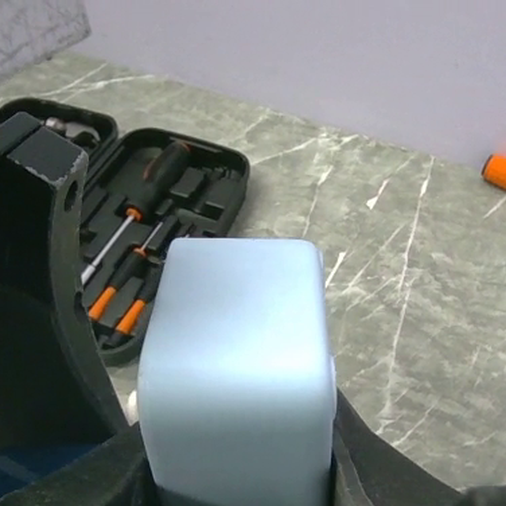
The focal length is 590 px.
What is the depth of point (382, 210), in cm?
56.7
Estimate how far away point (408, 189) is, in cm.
58.2
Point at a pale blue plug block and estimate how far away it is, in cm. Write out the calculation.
Location: (240, 362)
Edge pixels: (144, 442), (331, 442)
Size in the image = 331 - 144 = 187 px
Real size ≈ 2.7 cm
Depth = focal length × real size / size in the image = 590 × 2.7 / 187 = 8.5 cm
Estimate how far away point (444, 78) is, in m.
0.540
